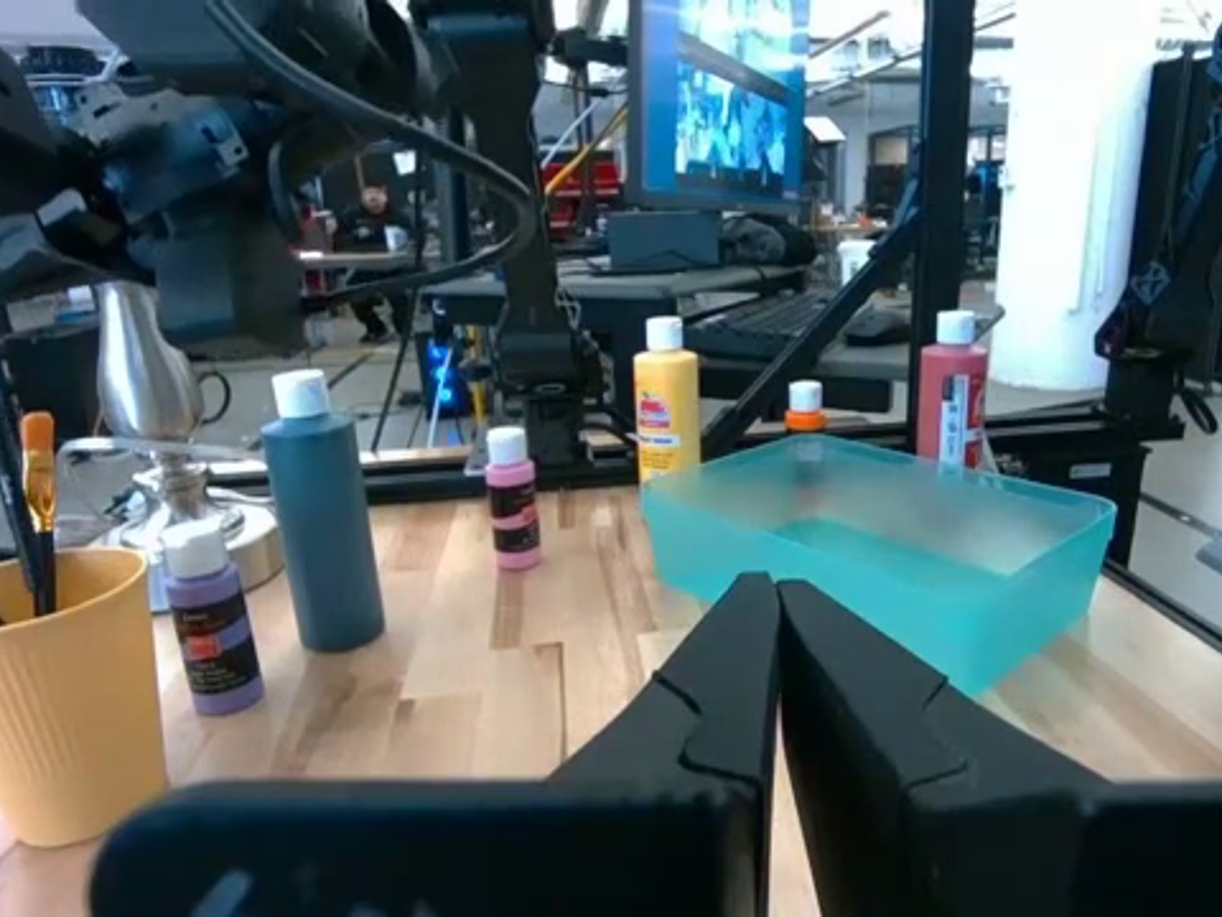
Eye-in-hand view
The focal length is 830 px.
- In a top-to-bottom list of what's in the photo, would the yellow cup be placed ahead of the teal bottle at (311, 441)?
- no
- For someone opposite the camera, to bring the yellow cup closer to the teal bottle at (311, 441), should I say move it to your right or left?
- left
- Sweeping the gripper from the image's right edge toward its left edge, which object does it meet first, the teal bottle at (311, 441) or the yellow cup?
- the teal bottle
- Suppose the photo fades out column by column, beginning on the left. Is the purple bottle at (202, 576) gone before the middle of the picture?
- yes
